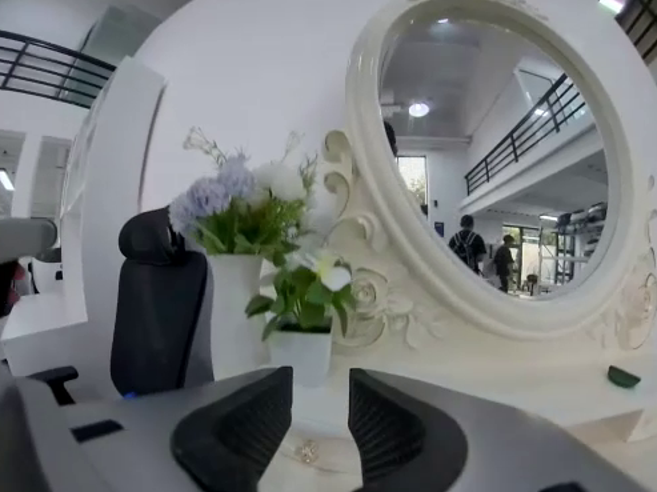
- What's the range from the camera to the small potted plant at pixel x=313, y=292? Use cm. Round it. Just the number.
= 17
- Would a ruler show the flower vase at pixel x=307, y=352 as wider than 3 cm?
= Yes.
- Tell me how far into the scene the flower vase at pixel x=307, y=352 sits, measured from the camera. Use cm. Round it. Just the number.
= 19
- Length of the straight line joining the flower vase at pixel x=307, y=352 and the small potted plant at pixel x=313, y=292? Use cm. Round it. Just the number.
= 7
